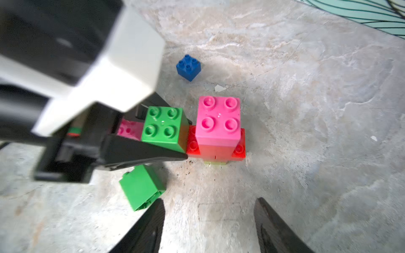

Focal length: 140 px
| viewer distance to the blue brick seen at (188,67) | 249 millimeters |
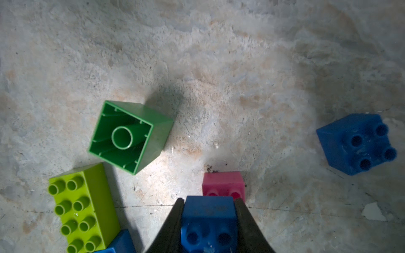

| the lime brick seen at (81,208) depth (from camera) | 114 millimeters |
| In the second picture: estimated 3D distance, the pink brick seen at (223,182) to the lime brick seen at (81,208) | 116 millimeters |
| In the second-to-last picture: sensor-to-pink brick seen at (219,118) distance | 109 millimeters |
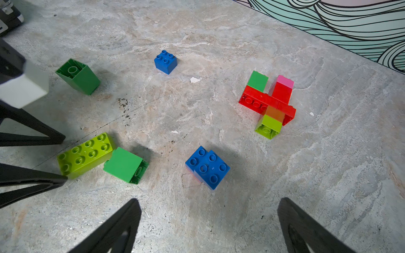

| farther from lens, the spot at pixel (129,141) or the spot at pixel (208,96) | the spot at pixel (208,96) |
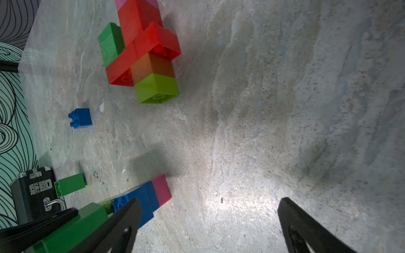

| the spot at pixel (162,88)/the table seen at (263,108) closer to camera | the table seen at (263,108) |
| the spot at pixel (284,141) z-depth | 117 millimeters |
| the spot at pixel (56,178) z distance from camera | 419 millimeters |
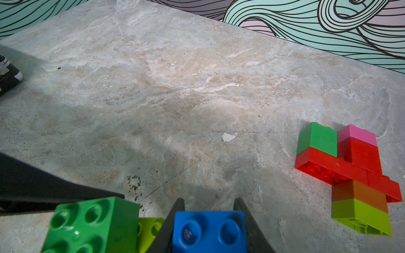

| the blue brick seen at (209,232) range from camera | 62 millimeters |
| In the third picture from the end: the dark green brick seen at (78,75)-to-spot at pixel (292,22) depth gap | 193 millimeters |
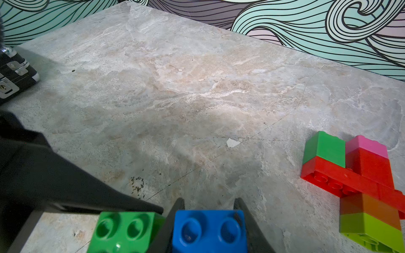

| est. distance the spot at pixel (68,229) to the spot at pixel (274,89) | 347 millimeters |
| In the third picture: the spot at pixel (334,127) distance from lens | 292 millimeters |
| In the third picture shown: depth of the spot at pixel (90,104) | 249 millimeters |
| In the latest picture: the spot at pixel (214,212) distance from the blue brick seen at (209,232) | 7 millimeters |
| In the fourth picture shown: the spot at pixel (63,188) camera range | 292 millimeters |
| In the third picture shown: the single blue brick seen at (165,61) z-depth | 279 millimeters |
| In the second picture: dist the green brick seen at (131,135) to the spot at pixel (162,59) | 67 millimeters |
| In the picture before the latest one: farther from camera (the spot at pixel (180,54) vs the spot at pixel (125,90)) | the spot at pixel (180,54) |
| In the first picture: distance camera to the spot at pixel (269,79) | 264 millimeters |
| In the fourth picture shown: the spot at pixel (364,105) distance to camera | 93 millimeters |
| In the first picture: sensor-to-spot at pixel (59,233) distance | 174 millimeters |
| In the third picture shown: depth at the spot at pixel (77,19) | 327 millimeters |
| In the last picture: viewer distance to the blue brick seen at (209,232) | 58 millimeters |
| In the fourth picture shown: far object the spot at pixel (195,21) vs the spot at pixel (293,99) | the spot at pixel (195,21) |
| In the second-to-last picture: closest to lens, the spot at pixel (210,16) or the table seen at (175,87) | the table seen at (175,87) |
